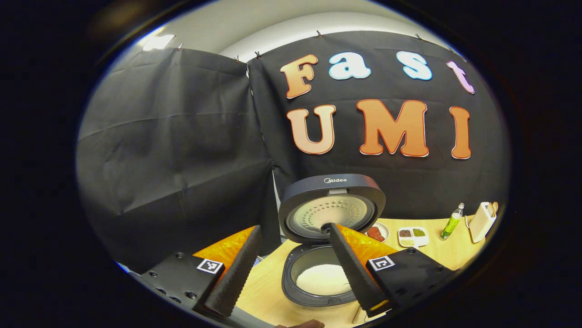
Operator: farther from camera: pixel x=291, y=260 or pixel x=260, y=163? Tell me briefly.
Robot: Pixel x=260, y=163.
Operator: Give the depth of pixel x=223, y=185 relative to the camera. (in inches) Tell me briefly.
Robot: The depth is 29.8in.
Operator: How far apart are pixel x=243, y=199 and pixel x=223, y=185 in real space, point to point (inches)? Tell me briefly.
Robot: It comes to 7.7in.
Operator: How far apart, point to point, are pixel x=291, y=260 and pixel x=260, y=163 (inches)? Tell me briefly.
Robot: About 31.6in, straight-line.
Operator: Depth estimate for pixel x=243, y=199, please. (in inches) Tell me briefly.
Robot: I'd say 35.1in.
